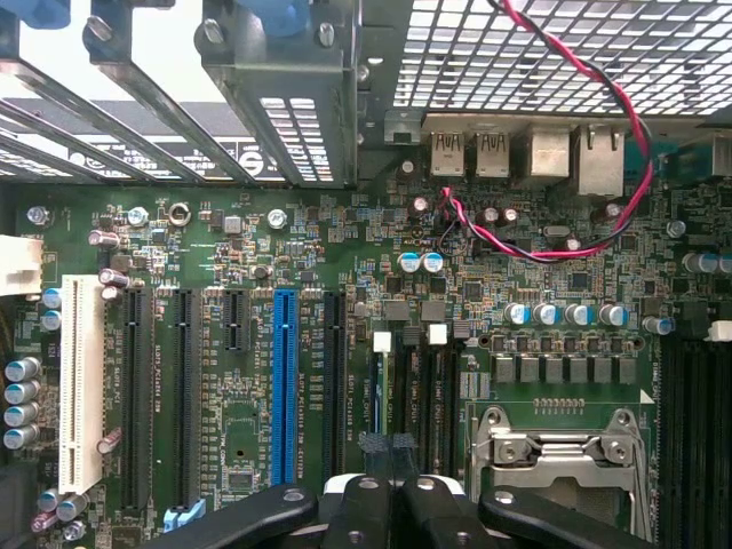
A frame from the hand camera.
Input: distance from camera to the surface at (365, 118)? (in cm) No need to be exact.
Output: Somewhere near 16 cm.
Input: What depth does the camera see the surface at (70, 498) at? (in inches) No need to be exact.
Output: 7 in from the camera.
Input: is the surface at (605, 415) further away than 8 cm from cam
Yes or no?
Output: Yes.
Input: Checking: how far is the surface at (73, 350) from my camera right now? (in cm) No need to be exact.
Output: Approximately 18 cm.
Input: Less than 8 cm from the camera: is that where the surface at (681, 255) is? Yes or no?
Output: No.
